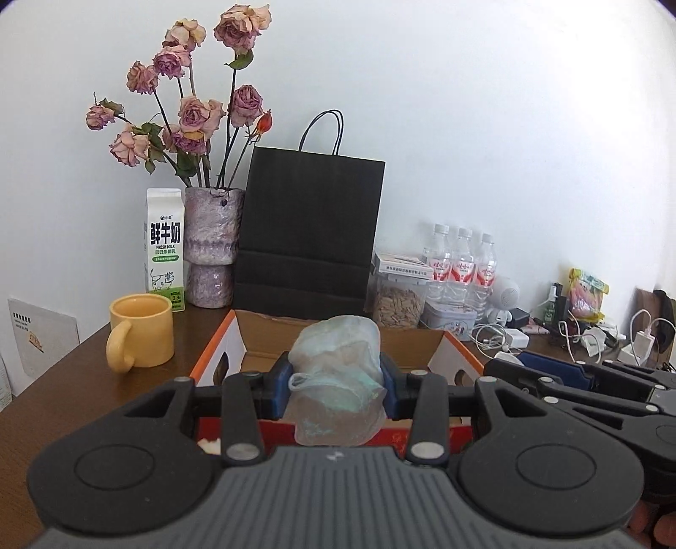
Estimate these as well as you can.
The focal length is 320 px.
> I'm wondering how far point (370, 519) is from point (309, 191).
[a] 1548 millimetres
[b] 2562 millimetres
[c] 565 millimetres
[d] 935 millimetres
c
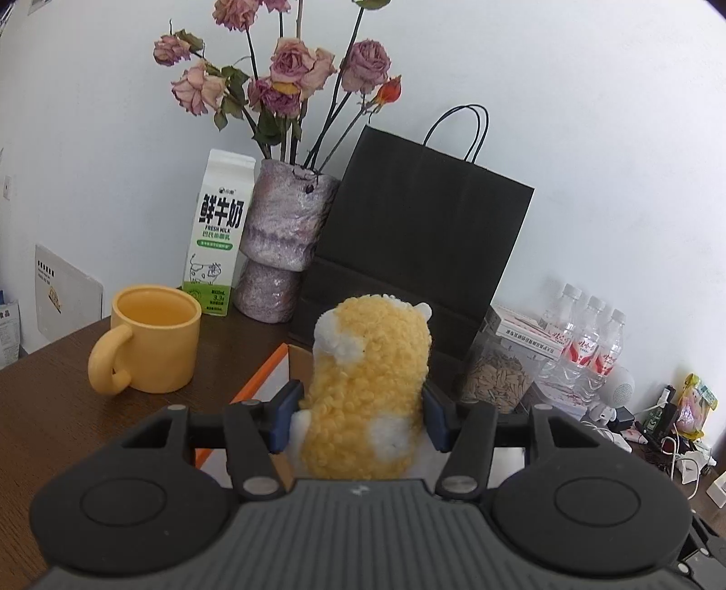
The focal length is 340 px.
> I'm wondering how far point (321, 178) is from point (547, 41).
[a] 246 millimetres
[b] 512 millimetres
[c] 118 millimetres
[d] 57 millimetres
b
